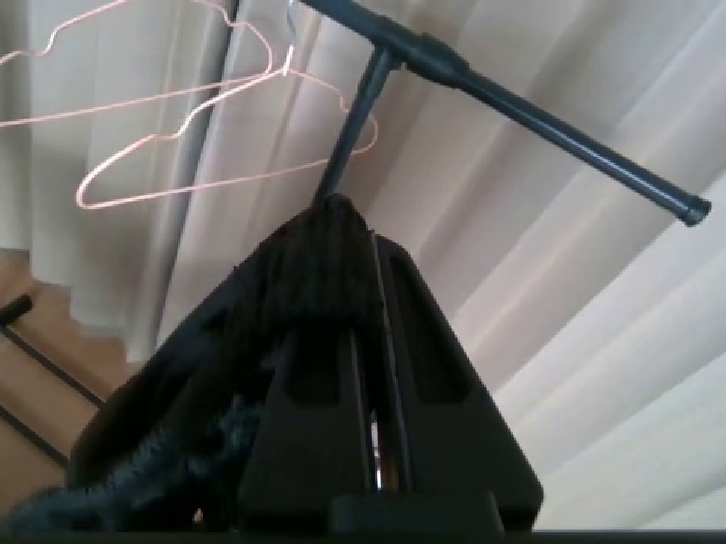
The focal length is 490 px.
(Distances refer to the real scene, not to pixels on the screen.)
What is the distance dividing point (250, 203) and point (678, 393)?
31.92 inches

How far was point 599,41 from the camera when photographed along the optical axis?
0.620 meters

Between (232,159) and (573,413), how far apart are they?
2.537 feet

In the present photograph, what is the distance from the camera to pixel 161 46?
869 mm

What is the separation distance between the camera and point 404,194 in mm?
793

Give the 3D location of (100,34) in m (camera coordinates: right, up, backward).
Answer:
(-0.473, 0.430, -0.844)

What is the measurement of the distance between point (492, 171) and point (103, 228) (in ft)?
3.017

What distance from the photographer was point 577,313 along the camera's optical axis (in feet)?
2.572

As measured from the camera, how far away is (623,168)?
1.349 feet

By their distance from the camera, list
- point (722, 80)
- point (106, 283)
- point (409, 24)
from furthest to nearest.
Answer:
point (106, 283), point (409, 24), point (722, 80)

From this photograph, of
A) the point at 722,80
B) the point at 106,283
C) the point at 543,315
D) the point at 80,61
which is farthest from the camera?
the point at 106,283

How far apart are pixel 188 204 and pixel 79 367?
2.216 ft

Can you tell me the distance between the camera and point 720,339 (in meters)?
0.737

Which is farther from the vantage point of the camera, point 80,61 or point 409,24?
point 80,61

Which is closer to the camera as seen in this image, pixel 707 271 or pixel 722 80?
pixel 722 80

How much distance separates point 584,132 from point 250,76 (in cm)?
50.4

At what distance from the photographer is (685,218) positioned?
40.7 centimetres

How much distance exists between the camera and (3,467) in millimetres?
1073

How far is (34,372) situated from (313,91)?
1093 mm

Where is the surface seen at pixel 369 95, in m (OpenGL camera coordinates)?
(0.005, 0.166, -0.465)

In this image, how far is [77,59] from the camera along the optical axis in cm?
95.3

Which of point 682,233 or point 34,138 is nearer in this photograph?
point 682,233

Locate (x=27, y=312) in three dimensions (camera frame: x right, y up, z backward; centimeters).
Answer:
(-97.9, -11.7, -135.0)
